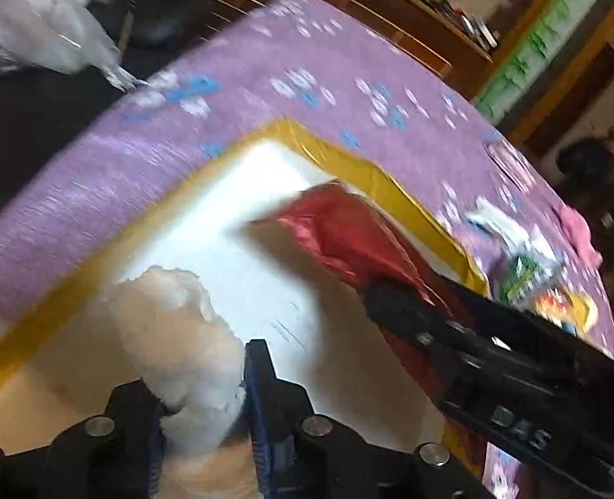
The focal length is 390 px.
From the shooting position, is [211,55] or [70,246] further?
[211,55]

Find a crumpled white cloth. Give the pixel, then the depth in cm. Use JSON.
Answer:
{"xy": [178, 330], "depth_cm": 8.9}

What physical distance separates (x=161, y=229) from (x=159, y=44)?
2.981ft

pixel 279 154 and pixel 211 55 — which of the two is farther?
pixel 211 55

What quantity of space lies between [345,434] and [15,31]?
82.3cm

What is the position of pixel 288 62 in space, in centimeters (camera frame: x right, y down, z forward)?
(-1.1, -18.8, 36.5)

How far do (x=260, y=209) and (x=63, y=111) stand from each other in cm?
59.0

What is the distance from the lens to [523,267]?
1.059 feet

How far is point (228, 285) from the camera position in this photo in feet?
0.591

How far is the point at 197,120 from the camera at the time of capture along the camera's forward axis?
235 mm

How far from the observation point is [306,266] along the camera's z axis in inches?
8.41

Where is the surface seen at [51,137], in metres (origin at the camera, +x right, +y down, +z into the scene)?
(-0.419, -0.195, 0.536)

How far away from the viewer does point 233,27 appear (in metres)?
0.360

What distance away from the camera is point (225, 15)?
106.0cm

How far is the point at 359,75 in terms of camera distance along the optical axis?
1.493 feet

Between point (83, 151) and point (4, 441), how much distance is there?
0.485 feet

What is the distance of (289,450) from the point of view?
0.076 metres

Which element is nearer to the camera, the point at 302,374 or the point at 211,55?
the point at 302,374
